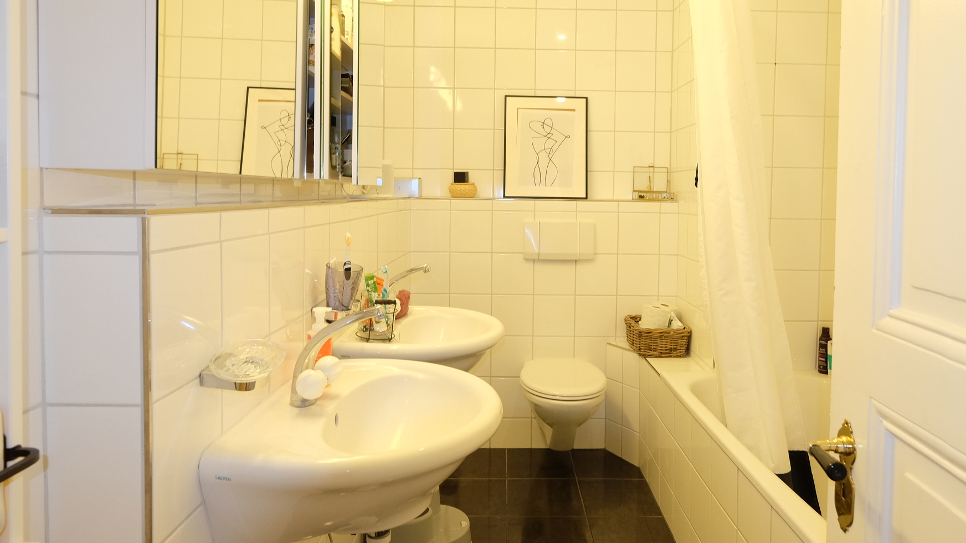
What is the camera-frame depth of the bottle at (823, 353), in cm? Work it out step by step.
Opposite edges: (825, 326), (822, 374)
True span parallel to the image plane ≈ 18.2 cm
Apparent span = √((825 − 822)² + (374 − 326)²) = 48 px
Focal length ≈ 590 px
Distance = focal length × true span ÷ apparent span = 590 × 18.2 ÷ 48 = 223.7 cm
